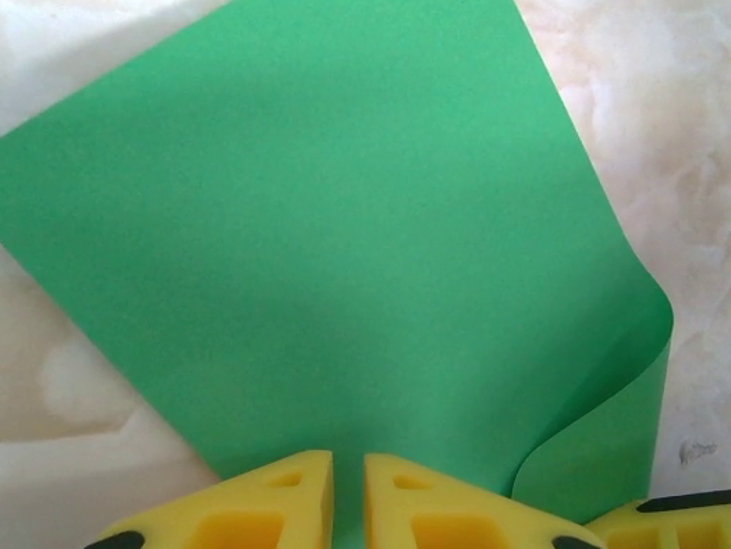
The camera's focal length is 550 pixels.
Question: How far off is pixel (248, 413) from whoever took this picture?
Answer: 8.7 cm.

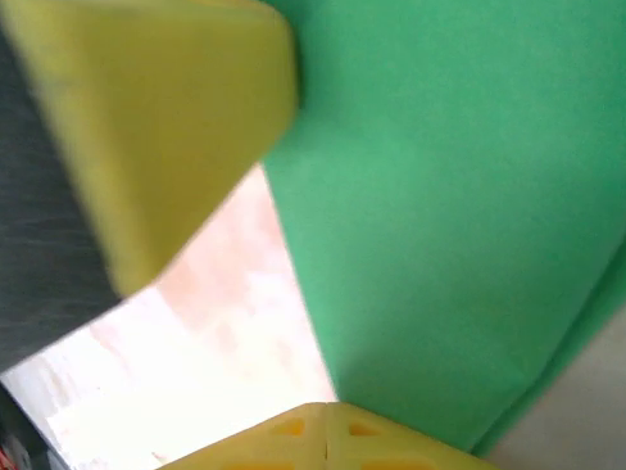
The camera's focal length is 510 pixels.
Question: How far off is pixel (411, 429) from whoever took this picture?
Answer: 7.9 cm.

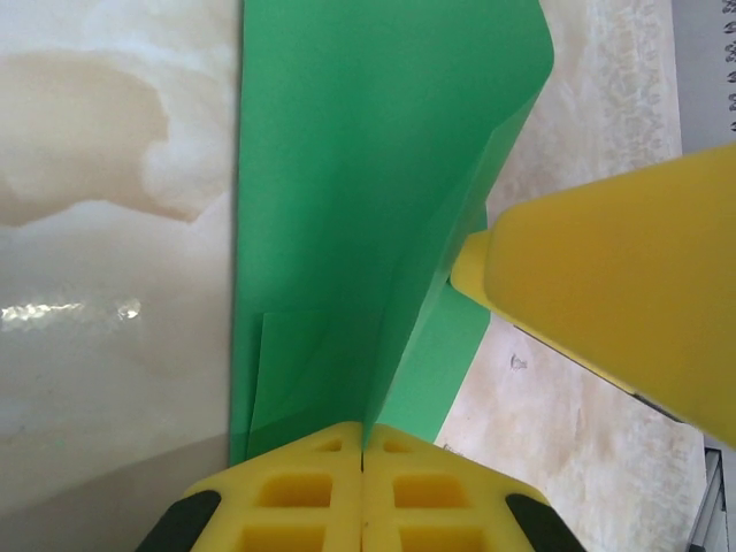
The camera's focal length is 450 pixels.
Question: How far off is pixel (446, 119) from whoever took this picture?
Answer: 14.4 cm.

